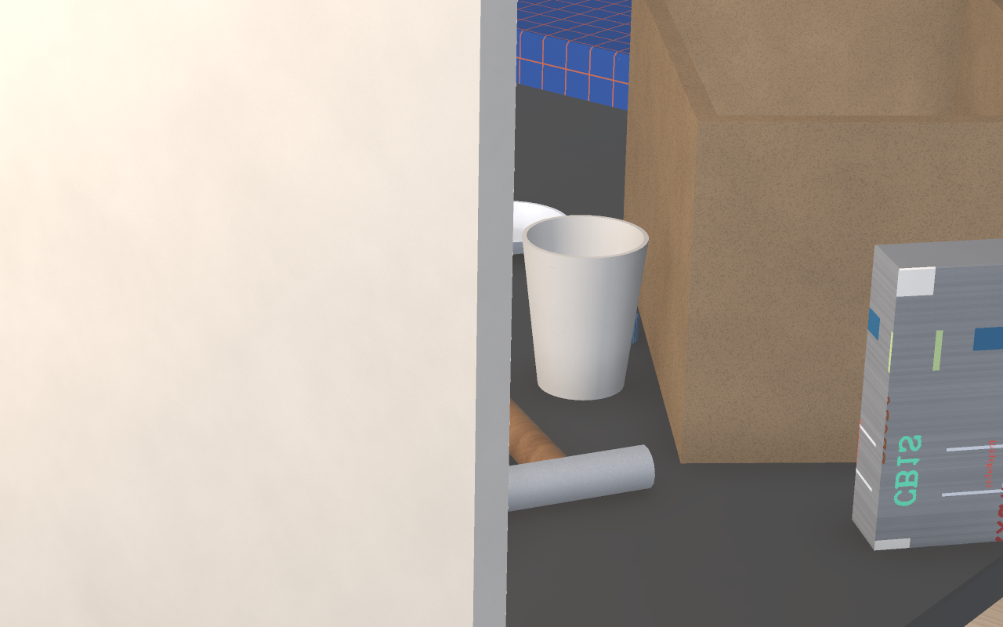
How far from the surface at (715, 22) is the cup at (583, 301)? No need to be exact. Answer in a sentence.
The estimated distance from the surface at (715, 22) to the cup at (583, 301) is 0.3 metres.
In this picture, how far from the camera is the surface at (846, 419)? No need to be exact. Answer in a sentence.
Measured from the camera, the surface at (846, 419) is 1.4 metres away.
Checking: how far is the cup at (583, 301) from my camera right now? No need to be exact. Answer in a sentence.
Along the camera's viewing axis, the cup at (583, 301) is 1.4 metres out.
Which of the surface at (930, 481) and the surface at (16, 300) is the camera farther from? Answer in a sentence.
Of the surface at (930, 481) and the surface at (16, 300), the more distant from the viewpoint is the surface at (930, 481).
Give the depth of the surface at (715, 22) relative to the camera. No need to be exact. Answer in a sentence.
The z-distance from the camera to the surface at (715, 22) is 1.7 metres.
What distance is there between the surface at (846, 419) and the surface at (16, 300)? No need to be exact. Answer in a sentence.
The actual distance between the surface at (846, 419) and the surface at (16, 300) is close to 0.6 metres.
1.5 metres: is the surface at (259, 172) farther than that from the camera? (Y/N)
N
